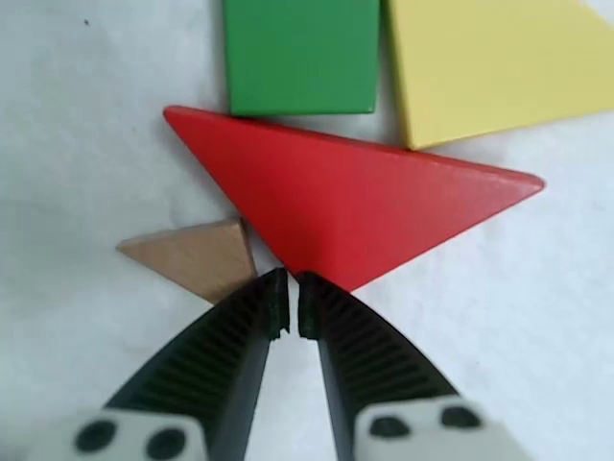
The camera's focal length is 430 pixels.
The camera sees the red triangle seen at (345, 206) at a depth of 4.3 inches.
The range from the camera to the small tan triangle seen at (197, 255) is 4.7 inches.
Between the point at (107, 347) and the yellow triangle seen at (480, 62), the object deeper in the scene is the point at (107, 347).
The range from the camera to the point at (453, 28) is 3.6 inches.
